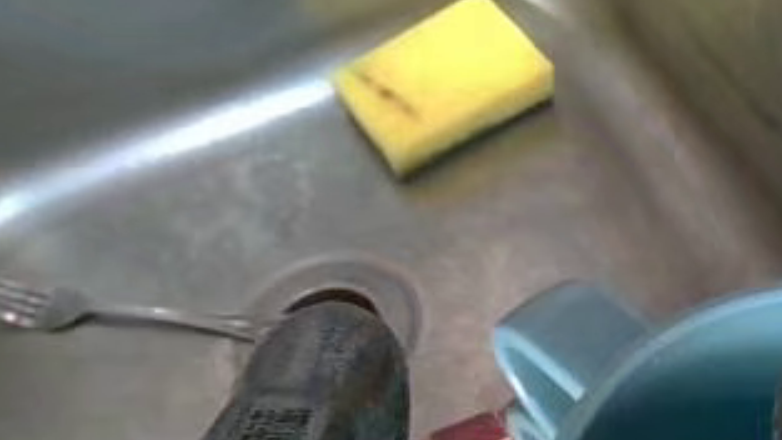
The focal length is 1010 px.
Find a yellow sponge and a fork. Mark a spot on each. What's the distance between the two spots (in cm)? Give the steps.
Yellow sponge: at (460, 73), depth ~ 49.6 cm
Fork: at (23, 306), depth ~ 46.9 cm
Difference across the image ~ 23.3 cm
Depth difference = 49.6 - 46.9 = 2.7 cm
Straight-line distance = sqrt(difference across the image**2 + depth difference**2) = sqrt(23.3**2 + 2.7**2) = 23.5 cm
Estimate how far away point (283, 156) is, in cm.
51.0
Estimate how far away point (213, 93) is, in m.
0.505
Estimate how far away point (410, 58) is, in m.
0.502
